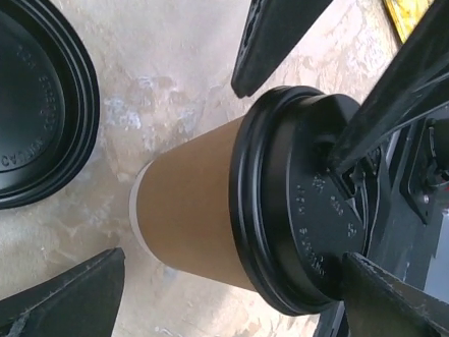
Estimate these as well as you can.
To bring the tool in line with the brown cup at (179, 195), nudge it left.
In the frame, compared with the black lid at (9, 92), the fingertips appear lower.
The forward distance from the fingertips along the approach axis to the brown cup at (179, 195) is 0.026 metres.
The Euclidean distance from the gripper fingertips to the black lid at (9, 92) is 0.113 metres.
